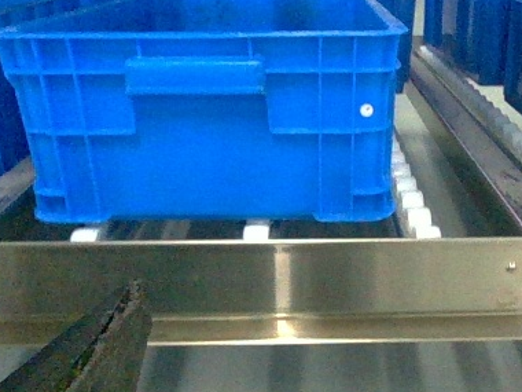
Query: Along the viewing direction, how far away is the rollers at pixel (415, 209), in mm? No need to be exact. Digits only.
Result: 515
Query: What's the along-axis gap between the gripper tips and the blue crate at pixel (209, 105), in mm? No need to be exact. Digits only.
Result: 324
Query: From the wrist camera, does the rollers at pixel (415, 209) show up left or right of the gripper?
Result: right
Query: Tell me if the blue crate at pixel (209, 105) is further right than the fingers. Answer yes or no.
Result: no
